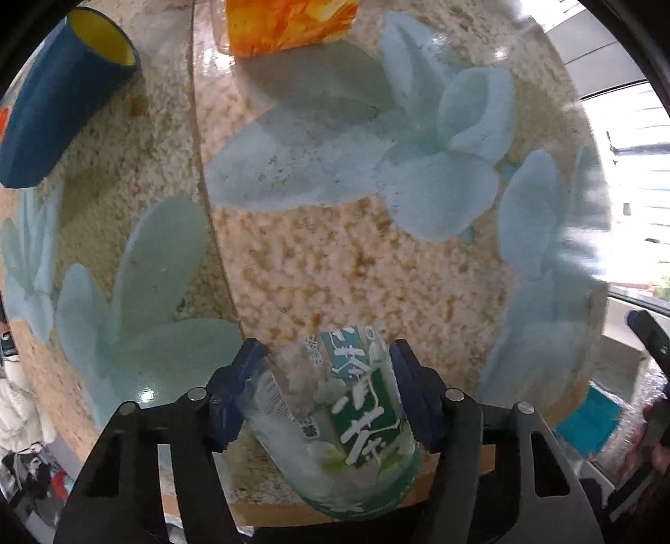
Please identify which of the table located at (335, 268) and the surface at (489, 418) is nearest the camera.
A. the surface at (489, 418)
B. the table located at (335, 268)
A.
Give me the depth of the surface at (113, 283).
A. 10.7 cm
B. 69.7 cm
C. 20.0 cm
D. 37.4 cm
A.
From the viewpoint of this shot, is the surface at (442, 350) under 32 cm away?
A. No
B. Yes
B.
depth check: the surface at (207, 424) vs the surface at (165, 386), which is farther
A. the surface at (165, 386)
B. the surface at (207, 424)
A.
